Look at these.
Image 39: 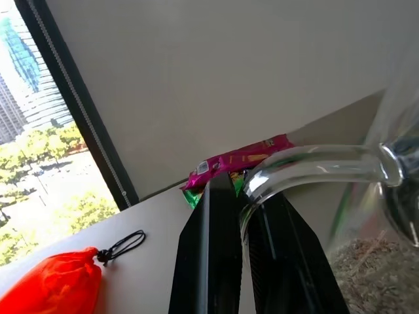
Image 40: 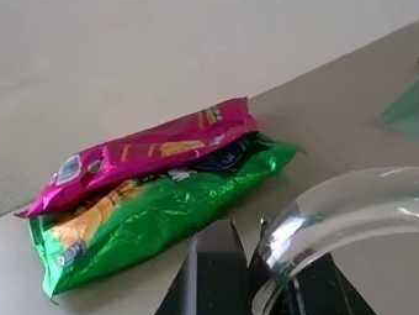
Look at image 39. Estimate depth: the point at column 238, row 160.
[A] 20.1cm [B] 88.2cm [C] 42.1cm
[C]
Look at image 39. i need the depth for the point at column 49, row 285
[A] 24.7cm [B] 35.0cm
[A]
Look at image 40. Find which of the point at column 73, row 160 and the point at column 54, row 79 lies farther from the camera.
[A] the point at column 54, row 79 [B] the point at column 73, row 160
[A]
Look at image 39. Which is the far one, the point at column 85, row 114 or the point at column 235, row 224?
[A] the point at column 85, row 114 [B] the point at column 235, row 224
[A]
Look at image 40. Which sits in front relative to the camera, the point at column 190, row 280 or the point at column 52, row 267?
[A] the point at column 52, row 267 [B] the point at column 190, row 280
[B]
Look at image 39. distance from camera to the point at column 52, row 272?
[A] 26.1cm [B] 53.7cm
[A]
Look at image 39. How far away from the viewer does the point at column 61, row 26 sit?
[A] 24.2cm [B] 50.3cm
[B]
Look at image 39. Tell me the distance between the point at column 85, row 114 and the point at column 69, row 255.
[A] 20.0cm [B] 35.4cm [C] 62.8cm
[B]
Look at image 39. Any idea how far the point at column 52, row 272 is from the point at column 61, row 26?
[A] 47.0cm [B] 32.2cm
[A]
